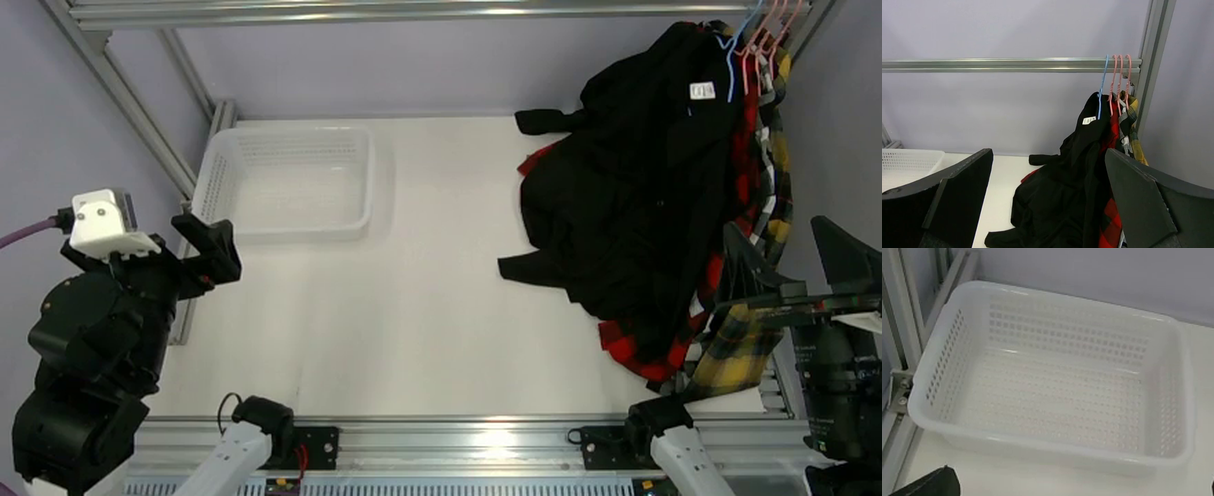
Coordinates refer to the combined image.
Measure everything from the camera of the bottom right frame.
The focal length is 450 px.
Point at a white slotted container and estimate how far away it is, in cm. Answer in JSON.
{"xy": [1059, 444], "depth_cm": 51.8}
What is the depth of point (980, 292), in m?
0.652
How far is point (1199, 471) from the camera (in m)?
0.655
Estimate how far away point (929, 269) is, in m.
0.763
